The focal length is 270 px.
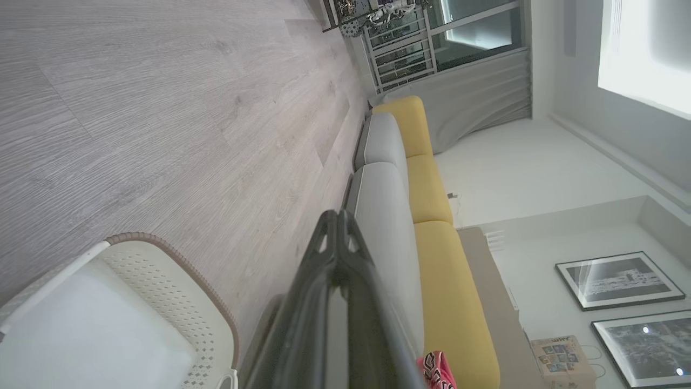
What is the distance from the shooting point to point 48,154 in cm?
37.2

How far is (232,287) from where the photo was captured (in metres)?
0.66

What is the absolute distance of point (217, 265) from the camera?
24.98 inches

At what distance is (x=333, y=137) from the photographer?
1.79m

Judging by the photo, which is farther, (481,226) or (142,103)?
(481,226)

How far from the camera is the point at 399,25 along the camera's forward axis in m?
3.50

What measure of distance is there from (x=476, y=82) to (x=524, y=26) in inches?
32.65

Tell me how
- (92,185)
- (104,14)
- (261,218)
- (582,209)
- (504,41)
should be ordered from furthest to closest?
1. (504,41)
2. (582,209)
3. (261,218)
4. (104,14)
5. (92,185)

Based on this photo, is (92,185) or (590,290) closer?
(92,185)

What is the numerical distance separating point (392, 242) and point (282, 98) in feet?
2.66

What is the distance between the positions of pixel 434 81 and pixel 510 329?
9.867 ft

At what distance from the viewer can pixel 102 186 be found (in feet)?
1.43

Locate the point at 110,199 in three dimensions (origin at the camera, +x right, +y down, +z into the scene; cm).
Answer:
(-40.0, 2.4, 44.3)

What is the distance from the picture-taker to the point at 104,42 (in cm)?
48.4

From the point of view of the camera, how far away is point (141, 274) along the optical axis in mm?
384

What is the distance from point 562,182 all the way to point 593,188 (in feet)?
0.80

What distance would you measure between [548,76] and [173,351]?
4.40 meters

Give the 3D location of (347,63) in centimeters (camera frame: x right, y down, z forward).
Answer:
(4.0, -130.0, 282.2)

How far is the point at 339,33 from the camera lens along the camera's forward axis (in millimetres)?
2750

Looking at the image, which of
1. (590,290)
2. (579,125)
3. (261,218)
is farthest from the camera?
(579,125)

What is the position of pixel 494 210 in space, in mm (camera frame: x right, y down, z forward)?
(1392, 235, 2425)

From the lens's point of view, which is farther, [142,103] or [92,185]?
[142,103]

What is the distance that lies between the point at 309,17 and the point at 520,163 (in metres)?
2.60
